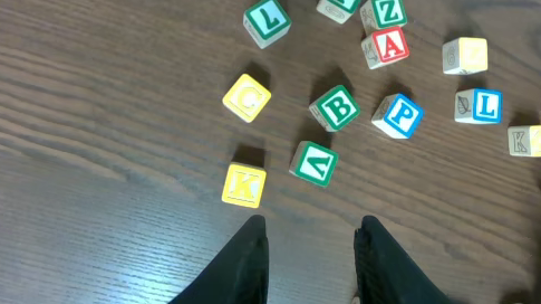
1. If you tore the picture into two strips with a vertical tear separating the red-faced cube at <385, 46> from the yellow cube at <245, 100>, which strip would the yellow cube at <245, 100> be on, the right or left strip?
left
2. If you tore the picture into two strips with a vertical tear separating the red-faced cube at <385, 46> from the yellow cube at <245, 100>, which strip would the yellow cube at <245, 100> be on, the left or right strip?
left
